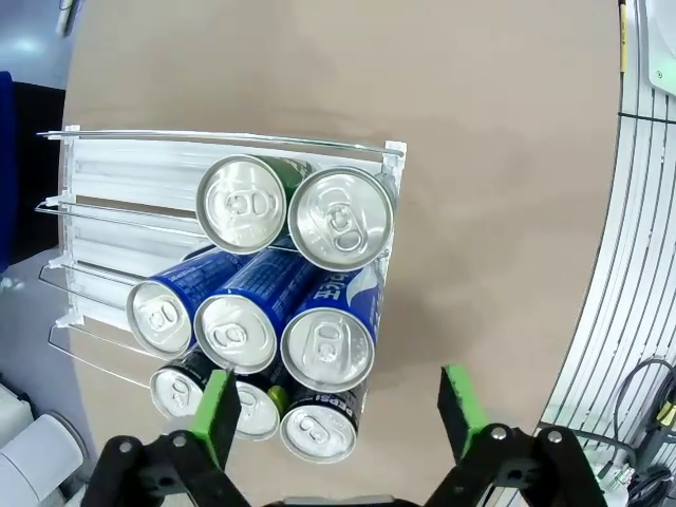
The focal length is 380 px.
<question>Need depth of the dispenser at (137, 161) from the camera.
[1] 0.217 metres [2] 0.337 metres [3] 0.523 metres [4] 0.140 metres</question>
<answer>[2] 0.337 metres</answer>
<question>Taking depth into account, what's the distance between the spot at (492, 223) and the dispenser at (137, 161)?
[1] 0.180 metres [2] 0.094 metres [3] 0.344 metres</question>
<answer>[3] 0.344 metres</answer>
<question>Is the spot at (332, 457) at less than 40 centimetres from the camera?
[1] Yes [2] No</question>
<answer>[1] Yes</answer>
